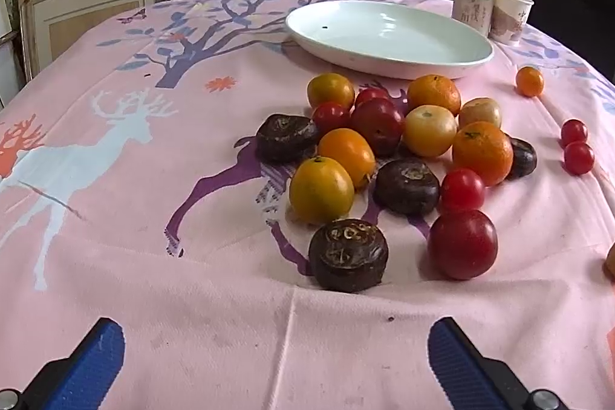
Operator: To hold on to the part of the pink deer-print cloth seen at (x=159, y=304) with a single half-width crop, which side should I cut away, left or right?
Robot: Right
Operator: After a quarter turn to the left, which edge would the pink deer-print cloth seen at (x=159, y=304) be closer to, the bottom or top?
Robot: Bottom
